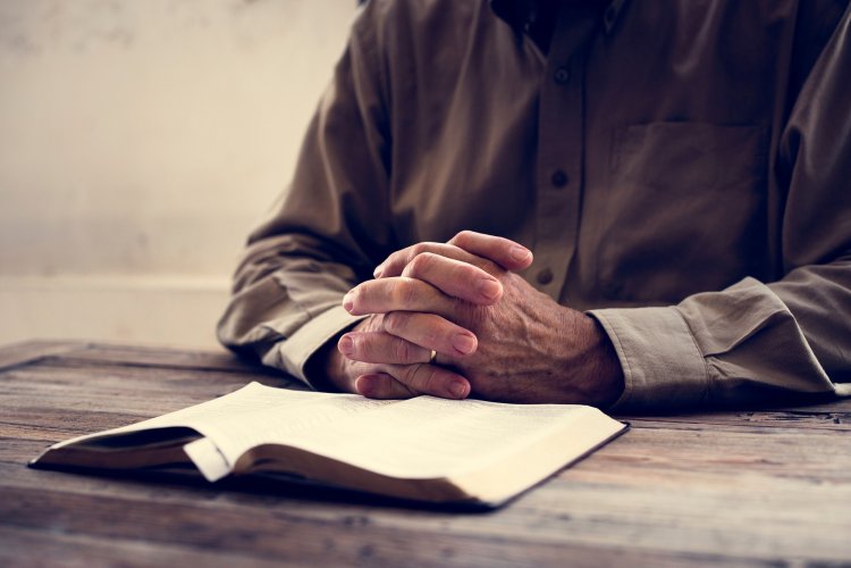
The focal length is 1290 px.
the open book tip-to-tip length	31.9 centimeters
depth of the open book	70.2 centimeters
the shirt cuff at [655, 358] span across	7.4 centimeters
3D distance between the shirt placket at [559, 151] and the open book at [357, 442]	47.2 centimeters
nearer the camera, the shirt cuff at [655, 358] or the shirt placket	the shirt cuff
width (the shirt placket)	3.5 centimeters
